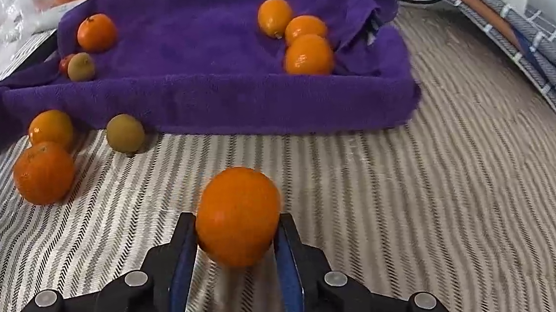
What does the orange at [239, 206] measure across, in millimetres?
approximately 29 mm
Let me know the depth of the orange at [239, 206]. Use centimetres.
approximately 10.3 cm
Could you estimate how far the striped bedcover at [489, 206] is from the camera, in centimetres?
approximately 12.3 cm
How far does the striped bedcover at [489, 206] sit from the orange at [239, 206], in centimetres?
approximately 14.5 cm
